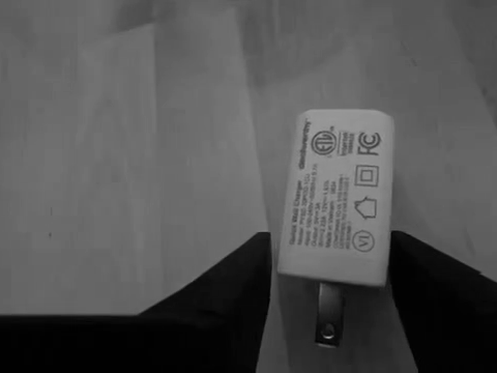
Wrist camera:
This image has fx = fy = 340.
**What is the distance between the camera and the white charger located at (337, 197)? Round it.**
8 centimetres

